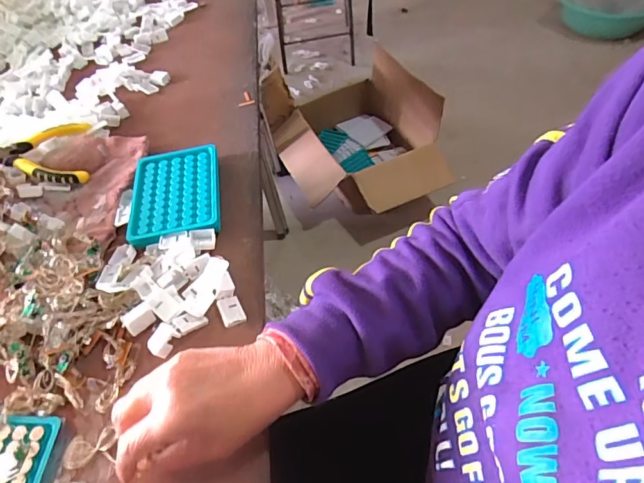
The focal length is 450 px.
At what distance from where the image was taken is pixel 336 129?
158.0 cm

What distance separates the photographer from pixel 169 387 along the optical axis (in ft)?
0.945

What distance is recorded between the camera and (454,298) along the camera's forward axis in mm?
361

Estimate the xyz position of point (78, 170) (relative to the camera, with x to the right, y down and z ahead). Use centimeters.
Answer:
(-29.1, -8.5, 51.4)

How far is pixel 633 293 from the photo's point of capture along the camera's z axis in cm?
20.8

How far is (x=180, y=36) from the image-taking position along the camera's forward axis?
736 millimetres

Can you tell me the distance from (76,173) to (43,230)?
0.296 feet

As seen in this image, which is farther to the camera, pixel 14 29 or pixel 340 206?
pixel 340 206

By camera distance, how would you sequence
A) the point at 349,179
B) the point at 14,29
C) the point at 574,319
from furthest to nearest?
the point at 349,179 → the point at 14,29 → the point at 574,319

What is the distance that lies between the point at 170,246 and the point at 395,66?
44.09 inches

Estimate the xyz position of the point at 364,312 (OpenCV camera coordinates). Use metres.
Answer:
(0.030, 0.052, 0.334)

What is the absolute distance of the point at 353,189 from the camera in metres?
1.307

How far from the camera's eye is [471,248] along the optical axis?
363 millimetres

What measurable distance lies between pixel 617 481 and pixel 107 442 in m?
0.326

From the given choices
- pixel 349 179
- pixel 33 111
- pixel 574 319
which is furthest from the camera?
pixel 349 179

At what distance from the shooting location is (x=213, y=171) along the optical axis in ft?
1.692

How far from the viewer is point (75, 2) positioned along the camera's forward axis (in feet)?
2.622

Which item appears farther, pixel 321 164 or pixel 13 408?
pixel 321 164

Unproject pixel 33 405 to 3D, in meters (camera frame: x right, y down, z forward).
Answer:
(-0.245, 0.139, 0.362)

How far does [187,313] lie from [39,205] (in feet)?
0.829

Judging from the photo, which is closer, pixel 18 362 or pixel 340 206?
pixel 18 362

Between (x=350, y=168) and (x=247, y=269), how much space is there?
105.6 centimetres
